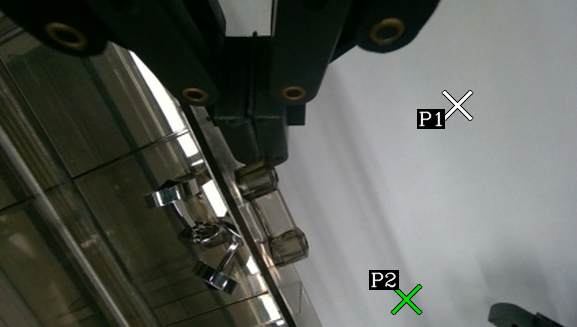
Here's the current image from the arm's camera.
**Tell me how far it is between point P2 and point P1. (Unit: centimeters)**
13.0

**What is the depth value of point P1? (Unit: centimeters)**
16.9

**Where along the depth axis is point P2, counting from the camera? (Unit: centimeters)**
20.0

